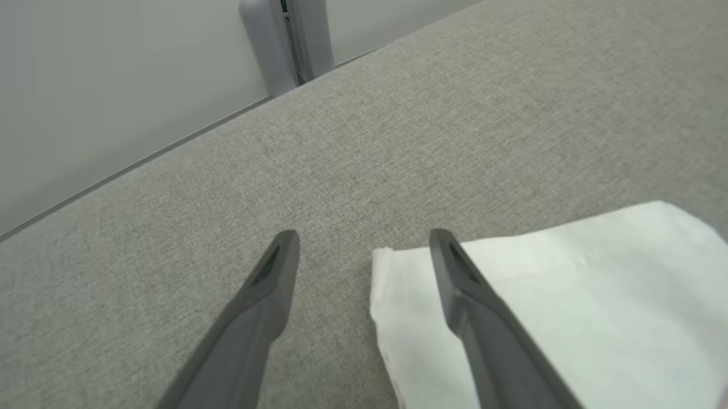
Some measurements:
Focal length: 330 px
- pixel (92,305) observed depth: 5 inches.
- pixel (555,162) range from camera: 6 inches.
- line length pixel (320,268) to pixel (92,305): 4 inches.
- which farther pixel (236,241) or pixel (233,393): Pixel (236,241).
